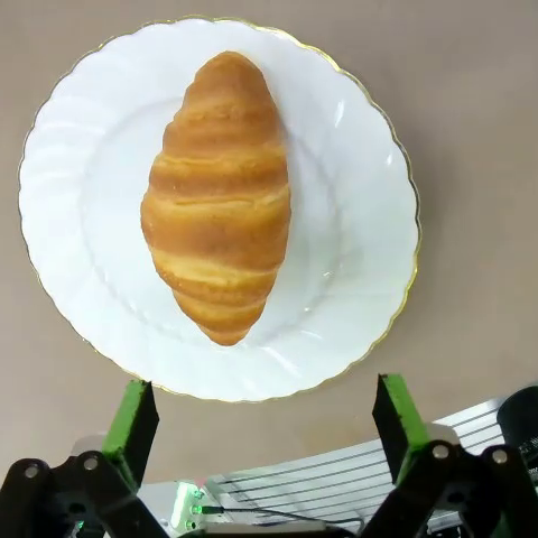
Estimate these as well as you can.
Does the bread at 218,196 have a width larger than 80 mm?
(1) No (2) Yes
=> 1
